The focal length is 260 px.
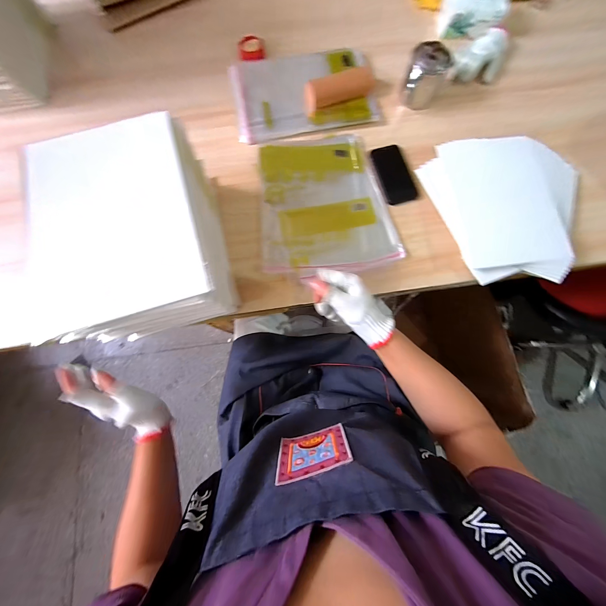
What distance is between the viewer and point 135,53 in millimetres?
732

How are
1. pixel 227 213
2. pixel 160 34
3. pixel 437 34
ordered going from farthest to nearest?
pixel 160 34 > pixel 437 34 > pixel 227 213

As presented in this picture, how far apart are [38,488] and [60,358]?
1.840 ft

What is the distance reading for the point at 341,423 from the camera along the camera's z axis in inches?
12.98

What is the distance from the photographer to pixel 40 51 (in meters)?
0.628

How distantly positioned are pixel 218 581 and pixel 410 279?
1.800 feet

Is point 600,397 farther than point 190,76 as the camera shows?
Yes

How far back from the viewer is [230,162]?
0.592m

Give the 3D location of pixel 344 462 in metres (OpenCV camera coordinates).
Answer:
(0.041, 0.158, 0.254)

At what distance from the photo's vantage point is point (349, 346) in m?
0.576

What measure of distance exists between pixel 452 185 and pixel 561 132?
28.6cm

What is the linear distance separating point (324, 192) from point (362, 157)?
0.123 m

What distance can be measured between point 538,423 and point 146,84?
2.073 meters

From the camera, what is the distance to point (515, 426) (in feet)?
2.749

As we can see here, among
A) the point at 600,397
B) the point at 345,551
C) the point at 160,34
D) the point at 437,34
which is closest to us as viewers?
the point at 345,551

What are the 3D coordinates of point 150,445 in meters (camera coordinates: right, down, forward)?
(-0.228, 0.212, 0.382)

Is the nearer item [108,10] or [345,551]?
[345,551]

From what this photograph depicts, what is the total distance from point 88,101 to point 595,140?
1262mm

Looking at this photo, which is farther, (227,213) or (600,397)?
(600,397)

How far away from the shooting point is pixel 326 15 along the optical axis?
0.762m

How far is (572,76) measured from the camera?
67.3cm

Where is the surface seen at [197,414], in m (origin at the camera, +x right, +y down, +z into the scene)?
(-0.515, 0.545, 1.249)

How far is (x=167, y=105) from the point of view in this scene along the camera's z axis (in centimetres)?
82.4
